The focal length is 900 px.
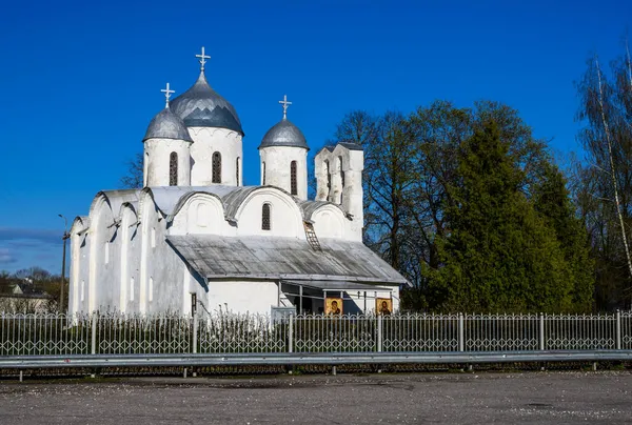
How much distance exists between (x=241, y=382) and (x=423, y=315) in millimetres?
5279

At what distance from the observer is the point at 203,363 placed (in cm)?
1870

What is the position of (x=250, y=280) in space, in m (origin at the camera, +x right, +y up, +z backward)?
(-2.11, -2.18, -29.03)

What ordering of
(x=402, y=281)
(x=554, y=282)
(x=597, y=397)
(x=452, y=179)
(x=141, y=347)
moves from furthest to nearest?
1. (x=452, y=179)
2. (x=402, y=281)
3. (x=554, y=282)
4. (x=141, y=347)
5. (x=597, y=397)

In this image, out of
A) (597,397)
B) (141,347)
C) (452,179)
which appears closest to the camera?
(597,397)

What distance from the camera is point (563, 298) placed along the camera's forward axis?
2664 cm

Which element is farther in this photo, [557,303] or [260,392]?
[557,303]

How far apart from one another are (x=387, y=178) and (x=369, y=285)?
12.6m

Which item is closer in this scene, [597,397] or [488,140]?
[597,397]

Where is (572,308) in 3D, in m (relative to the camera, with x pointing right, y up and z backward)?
(7.50, -2.82, -26.47)

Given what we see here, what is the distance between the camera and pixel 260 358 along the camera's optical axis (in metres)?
19.0

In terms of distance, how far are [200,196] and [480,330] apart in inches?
517

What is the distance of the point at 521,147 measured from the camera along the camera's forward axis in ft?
133

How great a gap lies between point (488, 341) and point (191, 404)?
9.64m

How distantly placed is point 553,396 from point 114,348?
9.10 metres

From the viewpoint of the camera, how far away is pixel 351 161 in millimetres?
34406

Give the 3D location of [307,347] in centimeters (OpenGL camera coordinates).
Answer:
(-20, -306, -2045)

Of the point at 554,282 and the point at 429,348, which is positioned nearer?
the point at 429,348

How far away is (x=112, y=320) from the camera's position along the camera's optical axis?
19312 millimetres

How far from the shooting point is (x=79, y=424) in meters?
11.3

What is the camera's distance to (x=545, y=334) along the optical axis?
21719 mm

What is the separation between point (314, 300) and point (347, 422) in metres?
19.3

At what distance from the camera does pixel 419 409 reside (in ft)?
42.3
